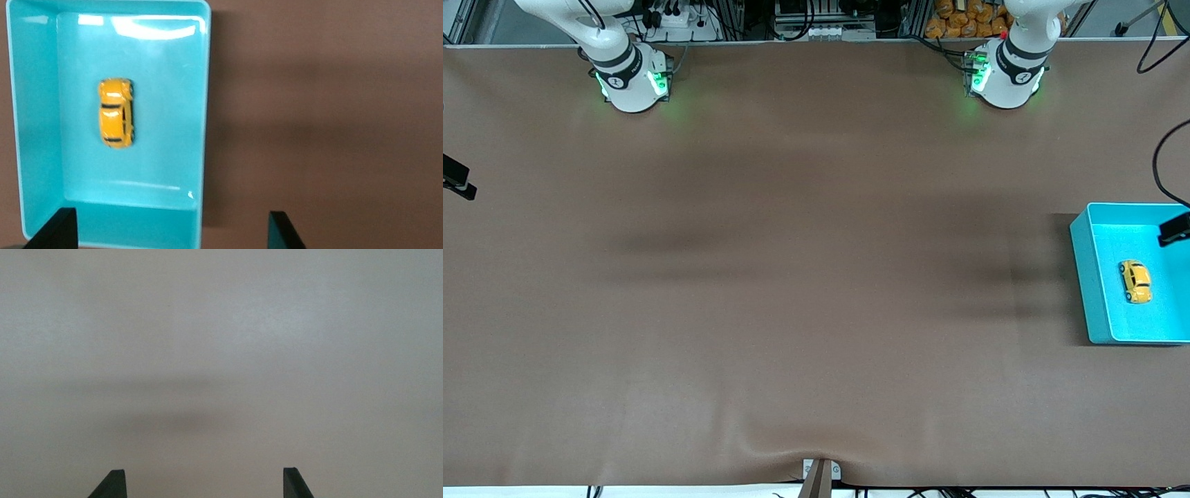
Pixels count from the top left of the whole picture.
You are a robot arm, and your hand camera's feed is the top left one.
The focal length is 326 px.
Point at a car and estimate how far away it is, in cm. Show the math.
Location: (115, 113)
Edge pixels: (113, 79), (117, 148)
Size in pixels = √((117 - 113)² + (148 - 79)²) = 69 px
Actual size ≈ 10.1 cm
Depth = focal length × actual size / size in pixels = 326 × 10.1 / 69 = 47.7 cm
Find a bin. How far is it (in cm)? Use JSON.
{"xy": [36, 111], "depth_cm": 44.7}
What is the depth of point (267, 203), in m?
0.504
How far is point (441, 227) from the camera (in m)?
0.488
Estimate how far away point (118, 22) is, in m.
0.473
